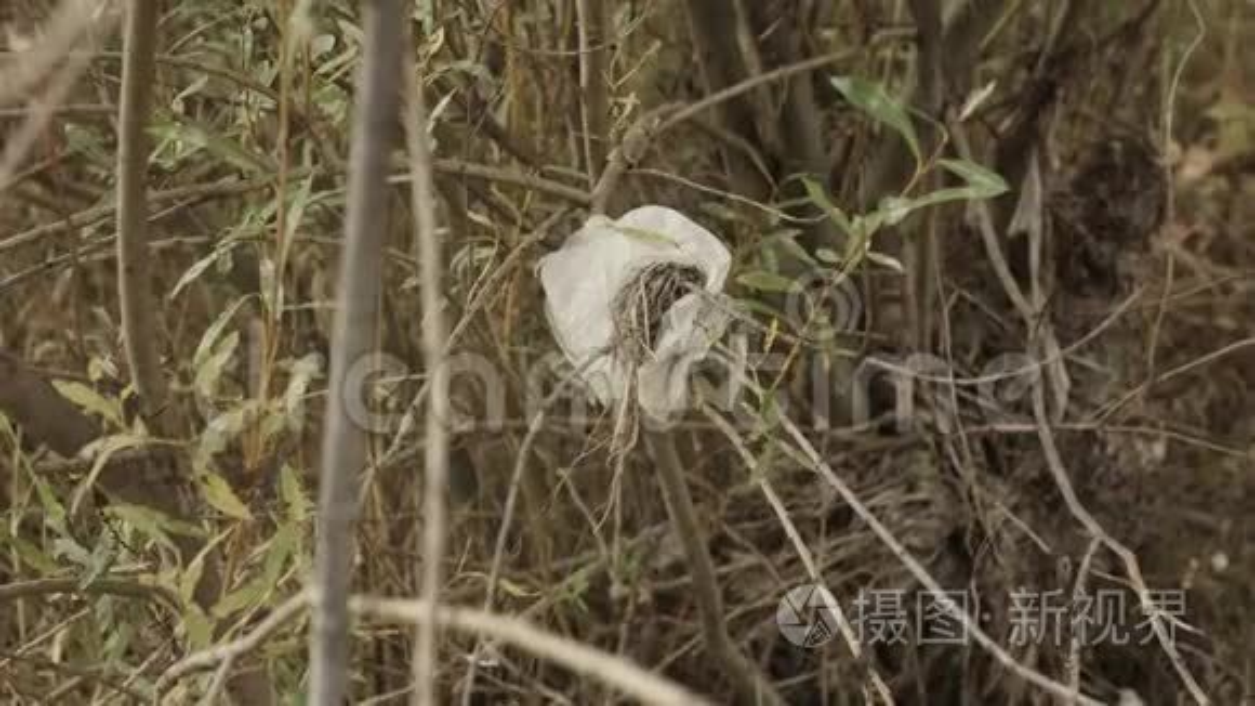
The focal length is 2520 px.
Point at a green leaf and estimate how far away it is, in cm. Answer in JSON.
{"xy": [946, 195], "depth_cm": 160.6}
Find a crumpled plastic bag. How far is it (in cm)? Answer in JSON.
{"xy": [609, 276], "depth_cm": 148.3}
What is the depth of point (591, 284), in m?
1.491
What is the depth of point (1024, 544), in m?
1.942
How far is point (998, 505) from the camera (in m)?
1.901
